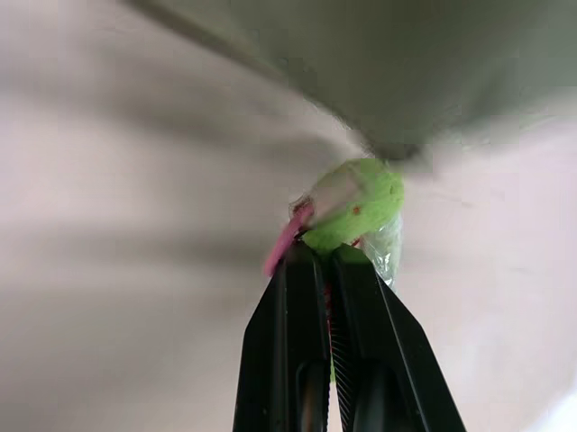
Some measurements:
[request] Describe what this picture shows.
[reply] A black gripper holds a small lime-green and pink item over a blurry pale surface, with a large grey-green shape at the top.
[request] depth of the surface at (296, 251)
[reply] It's 8.5 cm away.
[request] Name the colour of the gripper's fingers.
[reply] Black
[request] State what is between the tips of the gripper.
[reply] A small lime-green and pink item is between the gripper's tips.
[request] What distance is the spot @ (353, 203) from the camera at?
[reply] About 8.9 cm from the camera.
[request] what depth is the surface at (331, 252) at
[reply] Close to 8.9 cm.
